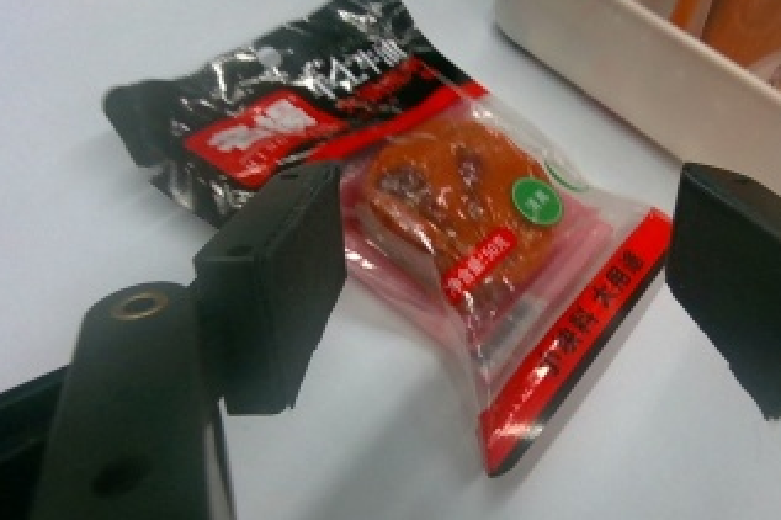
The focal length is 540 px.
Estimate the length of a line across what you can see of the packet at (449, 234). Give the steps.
True size ≈ 15.2 cm
Edge pixels: (236, 50), (592, 358)
Apparent size = sqrt((592 - 236)^2 + (358 - 50)^2) = 471 px
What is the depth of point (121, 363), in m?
0.06
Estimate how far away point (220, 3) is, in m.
0.22
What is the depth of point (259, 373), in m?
0.08
